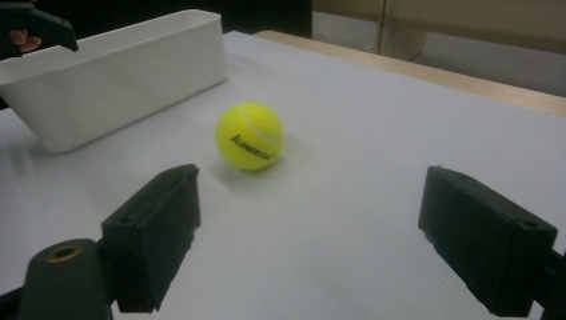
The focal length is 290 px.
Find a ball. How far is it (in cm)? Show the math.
Location: (250, 134)
Edges: (215, 136), (283, 136)
Size in pixels = 283 - 215 = 68 px
True size ≈ 6.4 cm
Depth = focal length × true size / size in pixels = 290 × 6.4 / 68 = 27.3 cm
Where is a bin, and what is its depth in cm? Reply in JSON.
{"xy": [122, 80], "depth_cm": 35.5}
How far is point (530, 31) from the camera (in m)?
1.191
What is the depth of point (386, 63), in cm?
53.9
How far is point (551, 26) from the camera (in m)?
1.136
